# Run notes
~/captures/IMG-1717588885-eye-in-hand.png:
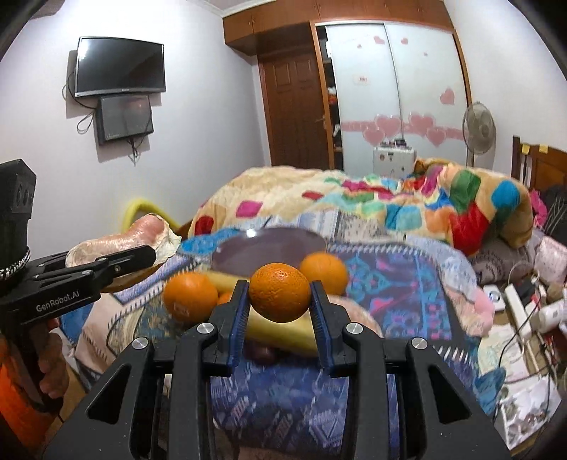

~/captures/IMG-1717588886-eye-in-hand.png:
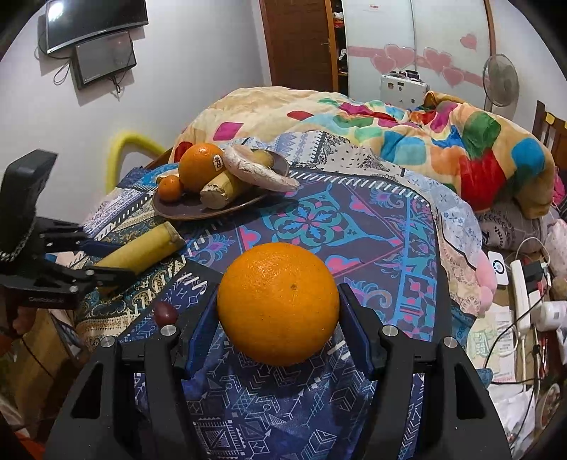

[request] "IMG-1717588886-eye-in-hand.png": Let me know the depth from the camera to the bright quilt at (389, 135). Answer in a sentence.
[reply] The camera is 0.458 m from the bright quilt at (389, 135).
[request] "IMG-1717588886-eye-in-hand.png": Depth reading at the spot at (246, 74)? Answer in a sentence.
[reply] Its depth is about 1.973 m.
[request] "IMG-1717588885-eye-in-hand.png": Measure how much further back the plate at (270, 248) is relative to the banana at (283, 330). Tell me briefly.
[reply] 0.223 m.
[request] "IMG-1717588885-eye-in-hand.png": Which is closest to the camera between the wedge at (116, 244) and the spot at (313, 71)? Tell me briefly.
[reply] The wedge at (116, 244), by the look of it.
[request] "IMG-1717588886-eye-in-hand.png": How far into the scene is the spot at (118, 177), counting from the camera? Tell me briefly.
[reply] 1.060 m or so.
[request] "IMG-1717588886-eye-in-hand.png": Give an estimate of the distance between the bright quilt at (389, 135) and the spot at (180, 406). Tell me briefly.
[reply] Estimated: 0.599 m.
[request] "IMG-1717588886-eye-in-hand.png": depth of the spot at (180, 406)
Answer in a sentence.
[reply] The camera is 0.043 m from the spot at (180, 406).
